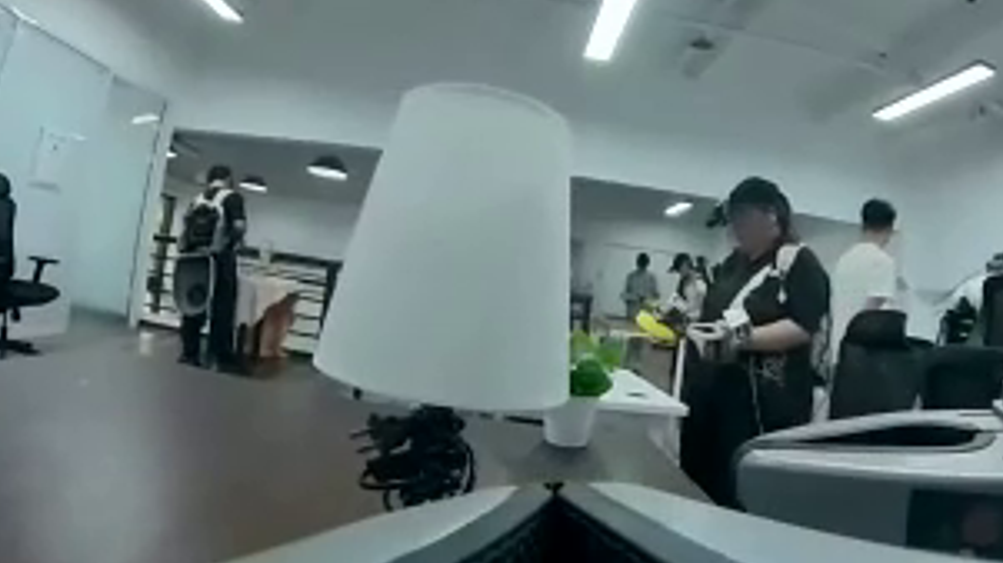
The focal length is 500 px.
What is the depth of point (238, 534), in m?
0.396
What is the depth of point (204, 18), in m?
4.385
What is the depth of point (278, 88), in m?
4.665
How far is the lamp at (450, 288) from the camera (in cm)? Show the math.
Physical span: about 18.8 cm
Edges: (437, 405), (475, 84)
Span in pixels = sqrt((475 - 437)^2 + (405 - 84)^2) = 323 px
Distance = focal length * physical span / span in pixels = 500 * 18.8 / 323 = 29.1 cm
